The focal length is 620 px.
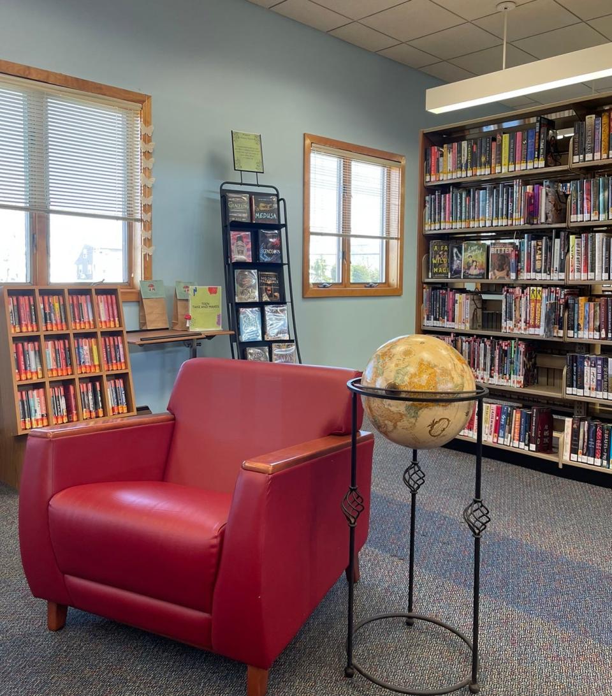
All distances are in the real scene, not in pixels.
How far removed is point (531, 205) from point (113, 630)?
3196 mm

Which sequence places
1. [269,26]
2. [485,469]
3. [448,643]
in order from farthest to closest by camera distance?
[269,26], [485,469], [448,643]

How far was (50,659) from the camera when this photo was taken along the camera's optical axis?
186 cm

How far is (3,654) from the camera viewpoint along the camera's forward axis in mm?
1888

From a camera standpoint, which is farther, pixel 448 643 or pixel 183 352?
pixel 183 352

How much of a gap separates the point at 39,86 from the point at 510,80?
9.62 feet

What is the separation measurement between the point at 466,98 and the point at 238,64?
67.2 inches

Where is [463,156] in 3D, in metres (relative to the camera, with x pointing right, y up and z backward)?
(1.05, 1.27, -4.14)

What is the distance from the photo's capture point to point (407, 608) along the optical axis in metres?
2.17

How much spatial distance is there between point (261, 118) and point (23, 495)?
3.74 m

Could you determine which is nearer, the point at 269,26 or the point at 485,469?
the point at 485,469

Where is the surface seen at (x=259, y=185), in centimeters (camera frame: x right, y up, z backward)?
(-34, 119, -456)

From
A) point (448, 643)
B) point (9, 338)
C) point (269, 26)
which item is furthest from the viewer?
point (269, 26)

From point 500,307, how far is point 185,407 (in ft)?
8.57

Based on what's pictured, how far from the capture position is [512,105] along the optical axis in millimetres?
7320

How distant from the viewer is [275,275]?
4688 millimetres

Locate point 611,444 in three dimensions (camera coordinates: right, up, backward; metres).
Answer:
(1.69, -0.54, -3.45)

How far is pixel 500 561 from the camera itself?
2.57 metres

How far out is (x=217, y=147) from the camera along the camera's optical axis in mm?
4605

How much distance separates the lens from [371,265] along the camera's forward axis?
6.14 metres

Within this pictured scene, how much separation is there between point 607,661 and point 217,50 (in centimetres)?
436

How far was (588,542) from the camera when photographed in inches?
109

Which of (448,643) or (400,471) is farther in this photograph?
(400,471)
